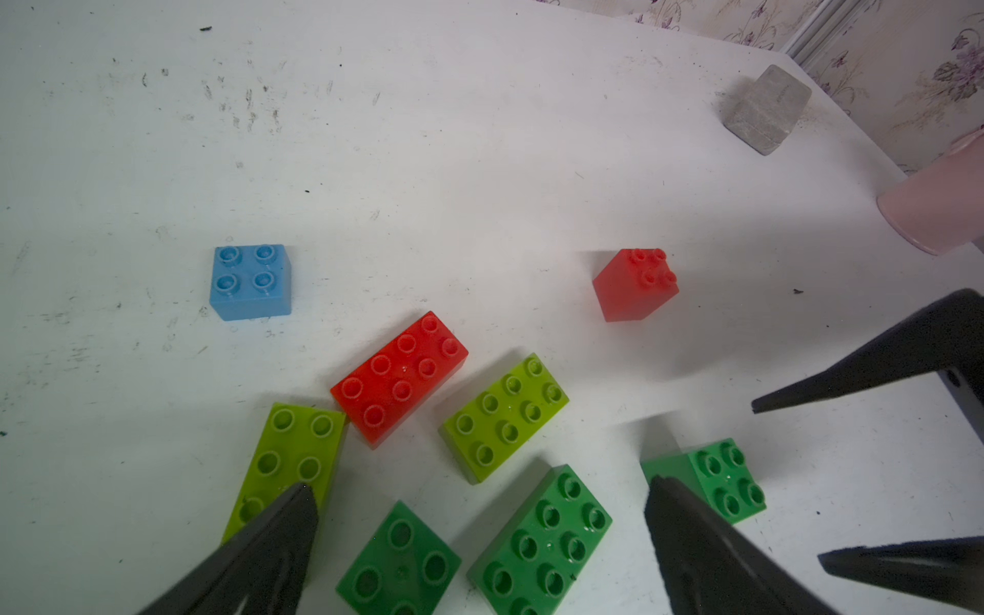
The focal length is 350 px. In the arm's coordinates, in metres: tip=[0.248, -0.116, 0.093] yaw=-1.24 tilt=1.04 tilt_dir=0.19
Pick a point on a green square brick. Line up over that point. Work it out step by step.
Green square brick: at (400, 559)
Where the gripper would land: (445, 512)
Error right in the image ≈ -0.021 m
Error up in the image ≈ -0.016 m
Image right, in the arm's axes = (cos(yaw), sin(yaw)) = (cos(-1.24), sin(-1.24)) = (0.325, -0.946)
Image up, in the arm's axes = (-sin(yaw), cos(yaw)) = (0.946, 0.325)
Move = error right × image right + error up × image up = -0.021 × (0.325, -0.946) + (-0.016) × (0.946, 0.325) = (-0.022, 0.015) m
New position = tip + move = (0.248, -0.116) + (-0.022, 0.015) = (0.226, -0.101) m
Distance to move = √((-0.022)² + 0.015²) = 0.027 m
Lined up to begin with (within 0.02 m)? 0.027 ≥ 0.02, so no
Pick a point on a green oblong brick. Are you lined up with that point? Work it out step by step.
Green oblong brick: at (540, 537)
Where the gripper would land: (445, 512)
Error right in the image ≈ 0.041 m
Error up in the image ≈ -0.010 m
Image right, in the arm's axes = (cos(yaw), sin(yaw)) = (cos(-1.24), sin(-1.24)) = (0.325, -0.946)
Image up, in the arm's axes = (-sin(yaw), cos(yaw)) = (0.946, 0.325)
Move = error right × image right + error up × image up = 0.041 × (0.325, -0.946) + (-0.010) × (0.946, 0.325) = (0.004, -0.042) m
New position = tip + move = (0.248, -0.116) + (0.004, -0.042) = (0.252, -0.158) m
Distance to move = √(0.004² + (-0.042)²) = 0.042 m
Lined up (within 0.02 m)? 0.042 ≥ 0.02, so no
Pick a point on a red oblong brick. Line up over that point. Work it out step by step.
Red oblong brick: at (400, 378)
Where the gripper would land: (445, 512)
Error right in the image ≈ -0.030 m
Error up in the image ≈ 0.052 m
Image right, in the arm's axes = (cos(yaw), sin(yaw)) = (cos(-1.24), sin(-1.24)) = (0.325, -0.946)
Image up, in the arm's axes = (-sin(yaw), cos(yaw)) = (0.946, 0.325)
Move = error right × image right + error up × image up = -0.030 × (0.325, -0.946) + 0.052 × (0.946, 0.325) = (0.039, 0.045) m
New position = tip + move = (0.248, -0.116) + (0.039, 0.045) = (0.287, -0.071) m
Distance to move = √(0.039² + 0.045²) = 0.060 m
Lined up to begin with (within 0.02 m)? 0.060 ≥ 0.02, so no
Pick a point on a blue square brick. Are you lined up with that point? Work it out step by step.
Blue square brick: at (250, 282)
Where the gripper would land: (445, 512)
Error right in the image ≈ -0.107 m
Error up in the image ≈ 0.093 m
Image right, in the arm's axes = (cos(yaw), sin(yaw)) = (cos(-1.24), sin(-1.24)) = (0.325, -0.946)
Image up, in the arm's axes = (-sin(yaw), cos(yaw)) = (0.946, 0.325)
Move = error right × image right + error up × image up = -0.107 × (0.325, -0.946) + 0.093 × (0.946, 0.325) = (0.053, 0.131) m
New position = tip + move = (0.248, -0.116) + (0.053, 0.131) = (0.301, 0.015) m
Distance to move = √(0.053² + 0.131²) = 0.141 m
Lined up (within 0.02 m)? 0.141 ≥ 0.02, so no
